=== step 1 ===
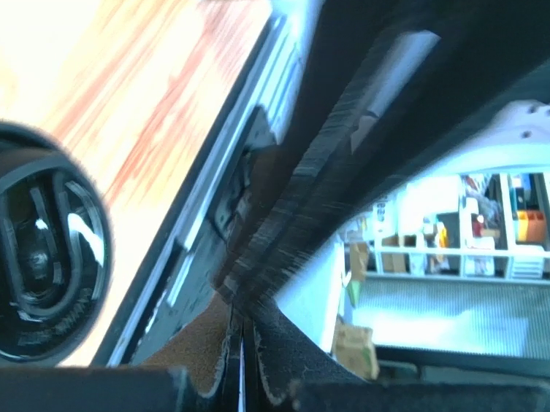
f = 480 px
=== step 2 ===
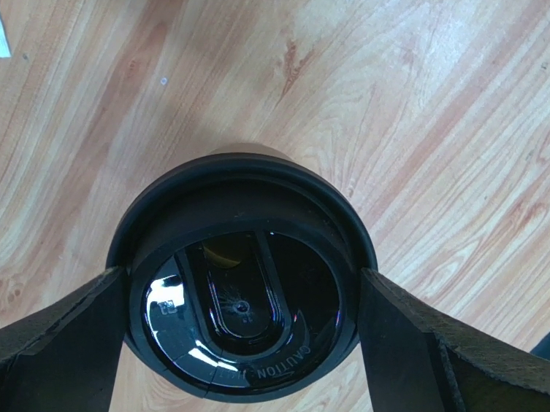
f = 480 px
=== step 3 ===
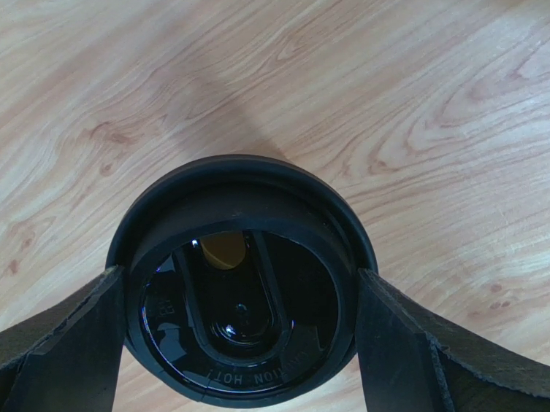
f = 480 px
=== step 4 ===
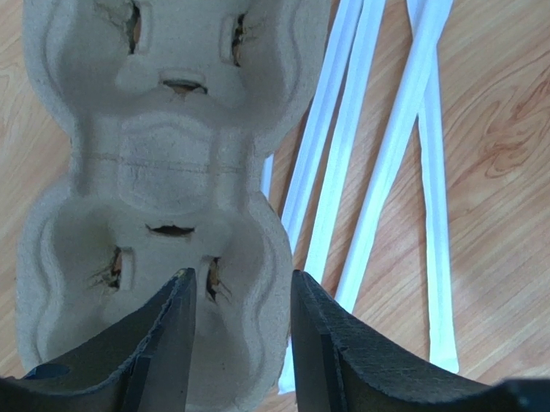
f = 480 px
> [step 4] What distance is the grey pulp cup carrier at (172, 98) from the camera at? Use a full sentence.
The depth of the grey pulp cup carrier at (172, 98) is 194 mm.
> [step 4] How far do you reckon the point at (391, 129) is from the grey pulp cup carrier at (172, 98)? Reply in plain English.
Straight-line distance, the point at (391, 129) to the grey pulp cup carrier at (172, 98): 107 mm.
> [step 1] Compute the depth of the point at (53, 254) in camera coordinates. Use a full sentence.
Seen from the camera, the point at (53, 254) lies at a depth of 150 mm.
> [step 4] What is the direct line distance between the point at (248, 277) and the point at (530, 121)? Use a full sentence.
The Euclidean distance from the point at (248, 277) to the point at (530, 121) measures 165 mm.
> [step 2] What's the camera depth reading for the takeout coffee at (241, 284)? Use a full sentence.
The depth at the takeout coffee at (241, 284) is 137 mm.
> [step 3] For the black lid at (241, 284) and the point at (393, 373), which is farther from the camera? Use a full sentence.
Out of the black lid at (241, 284) and the point at (393, 373), the one further from the camera is the black lid at (241, 284).
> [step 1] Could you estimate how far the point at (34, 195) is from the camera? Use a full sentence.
Judging by eye, the point at (34, 195) is 142 mm from the camera.
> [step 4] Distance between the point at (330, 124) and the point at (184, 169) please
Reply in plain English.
Straight-line distance, the point at (330, 124) to the point at (184, 169): 90 mm.
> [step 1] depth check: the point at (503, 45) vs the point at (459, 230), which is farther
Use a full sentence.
Of the point at (503, 45) and the point at (459, 230), the more remote from the camera is the point at (459, 230).
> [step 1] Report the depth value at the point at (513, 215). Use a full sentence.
Looking through the camera, the point at (513, 215) is about 4267 mm away.
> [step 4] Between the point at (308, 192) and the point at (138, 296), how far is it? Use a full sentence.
The real-world distance between the point at (138, 296) and the point at (308, 192) is approximately 97 mm.
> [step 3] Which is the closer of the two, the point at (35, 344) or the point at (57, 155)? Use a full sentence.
Looking at the point at (35, 344) and the point at (57, 155), the camera sits closer to the point at (35, 344).
